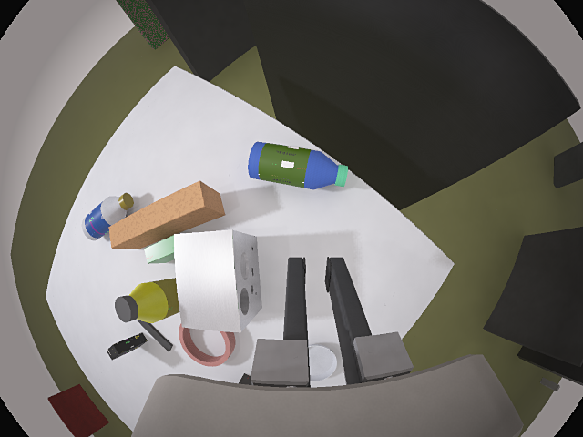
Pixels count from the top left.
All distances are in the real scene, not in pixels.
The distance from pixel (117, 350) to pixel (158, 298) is 180 mm.
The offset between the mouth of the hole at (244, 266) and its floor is 3 mm.
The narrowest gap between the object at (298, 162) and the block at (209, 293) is 78 mm.
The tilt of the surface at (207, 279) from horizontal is 0°.
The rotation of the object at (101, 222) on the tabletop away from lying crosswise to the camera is 23°.
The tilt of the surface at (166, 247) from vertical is 90°.
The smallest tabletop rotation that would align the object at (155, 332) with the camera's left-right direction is 32°.
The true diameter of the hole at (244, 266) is 32 mm.
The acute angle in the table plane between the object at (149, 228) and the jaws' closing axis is 19°.
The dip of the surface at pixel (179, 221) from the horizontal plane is 89°.
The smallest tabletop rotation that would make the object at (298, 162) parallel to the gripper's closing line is 12°.
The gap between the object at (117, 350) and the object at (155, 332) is 19 mm.
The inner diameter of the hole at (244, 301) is 32 mm.
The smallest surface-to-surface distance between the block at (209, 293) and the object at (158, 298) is 31 mm.
